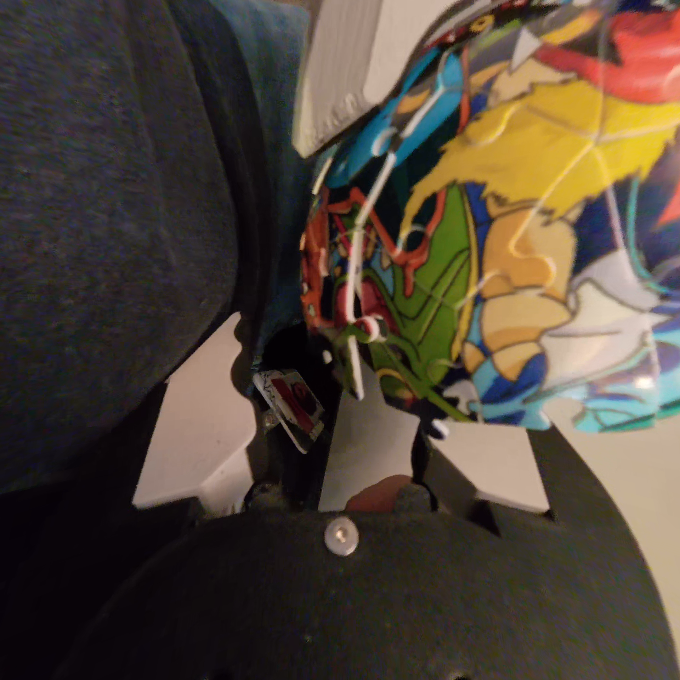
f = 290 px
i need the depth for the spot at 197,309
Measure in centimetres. roughly 10.5 cm
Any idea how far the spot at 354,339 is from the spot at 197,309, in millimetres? roughly 67 mm
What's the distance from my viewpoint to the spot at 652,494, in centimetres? roughly 15.6 cm
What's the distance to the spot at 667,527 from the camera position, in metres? roughly 0.154 m
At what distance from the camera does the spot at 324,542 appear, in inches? roughly 1.9 in
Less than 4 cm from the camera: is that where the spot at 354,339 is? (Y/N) N
